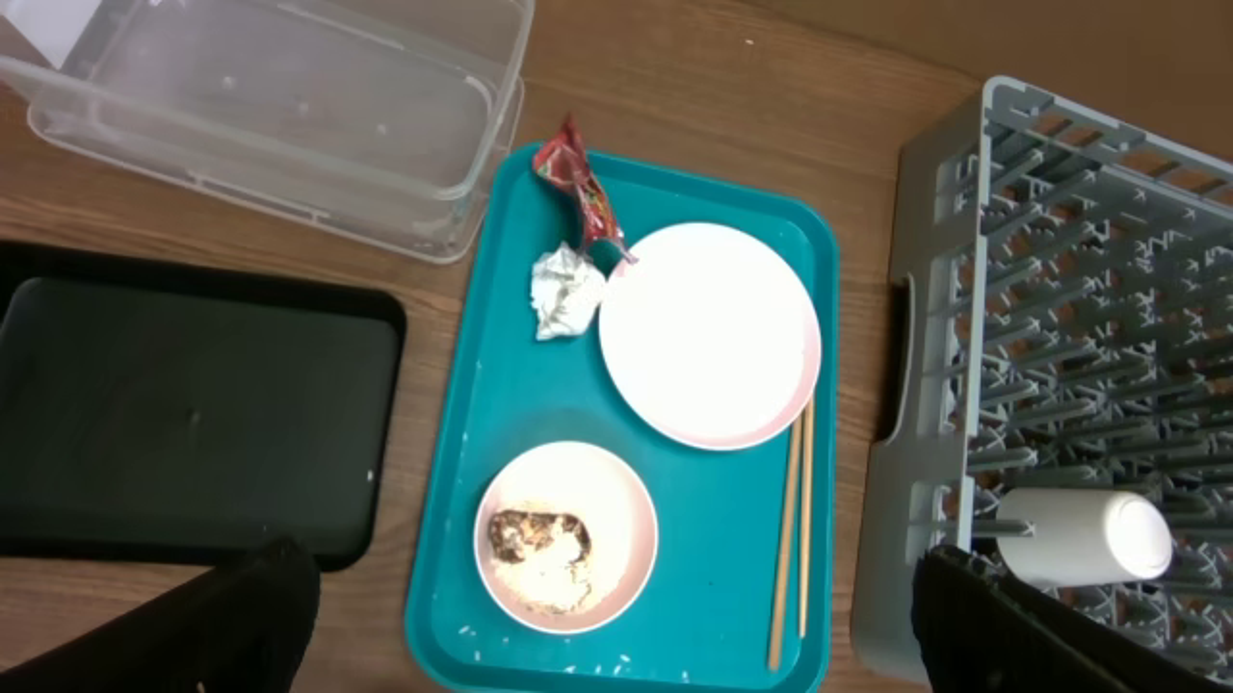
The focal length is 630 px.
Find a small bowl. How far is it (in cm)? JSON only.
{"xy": [567, 478], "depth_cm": 44.7}
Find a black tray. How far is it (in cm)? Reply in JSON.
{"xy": [199, 378], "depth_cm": 42.3}
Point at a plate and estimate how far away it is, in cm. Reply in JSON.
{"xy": [708, 318], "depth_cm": 51.7}
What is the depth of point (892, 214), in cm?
59.9
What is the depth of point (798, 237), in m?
0.56
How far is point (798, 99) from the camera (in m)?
0.61
